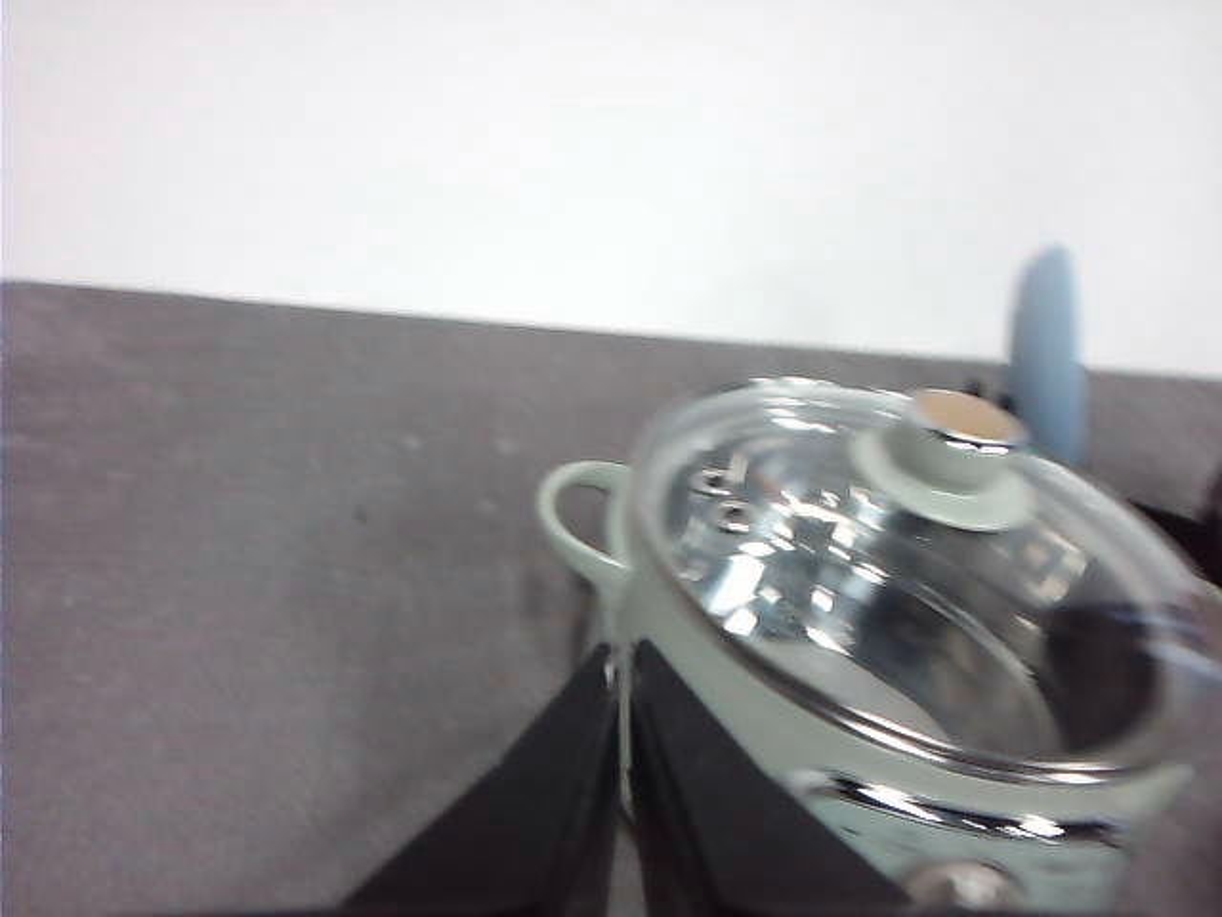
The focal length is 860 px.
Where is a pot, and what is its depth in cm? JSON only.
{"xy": [944, 639], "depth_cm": 45.5}
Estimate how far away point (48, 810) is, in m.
0.345
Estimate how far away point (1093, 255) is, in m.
0.885
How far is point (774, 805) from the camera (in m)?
0.072
